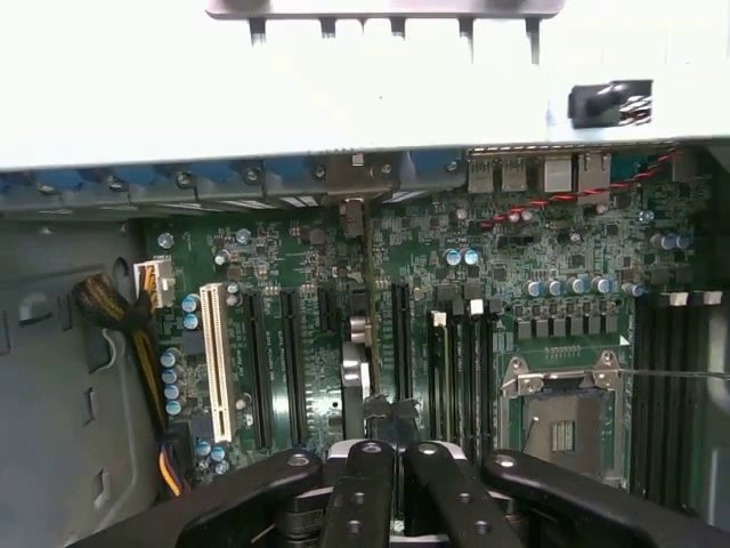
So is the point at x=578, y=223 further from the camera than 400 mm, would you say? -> No
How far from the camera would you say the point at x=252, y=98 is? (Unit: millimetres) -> About 94 mm
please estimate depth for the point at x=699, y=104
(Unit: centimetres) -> About 10.0 cm
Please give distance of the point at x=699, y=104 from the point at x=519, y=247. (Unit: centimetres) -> About 15.6 cm
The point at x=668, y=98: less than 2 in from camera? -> No
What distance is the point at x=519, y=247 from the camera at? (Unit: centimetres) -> About 25.4 cm
